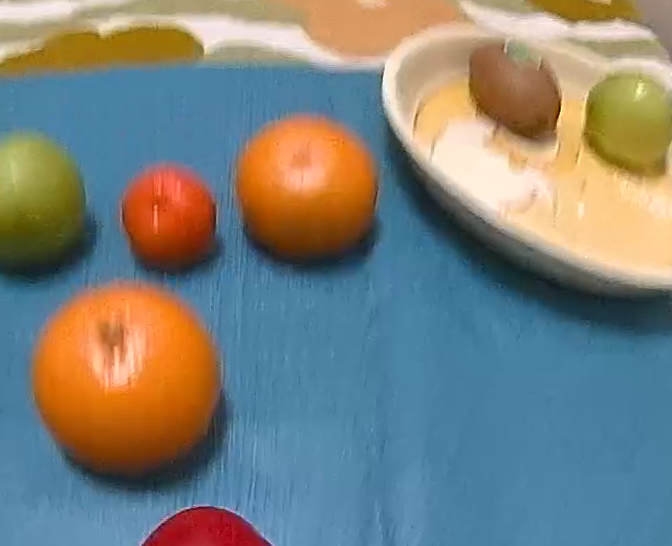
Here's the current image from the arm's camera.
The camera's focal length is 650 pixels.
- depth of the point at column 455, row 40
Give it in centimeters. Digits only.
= 36.0
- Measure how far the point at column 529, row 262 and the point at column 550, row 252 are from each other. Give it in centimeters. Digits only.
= 2.0
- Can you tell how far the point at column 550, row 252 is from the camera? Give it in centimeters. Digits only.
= 24.9
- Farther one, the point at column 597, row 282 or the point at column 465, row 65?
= point at column 465, row 65
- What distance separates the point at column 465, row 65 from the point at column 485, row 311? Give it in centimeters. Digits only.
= 17.2
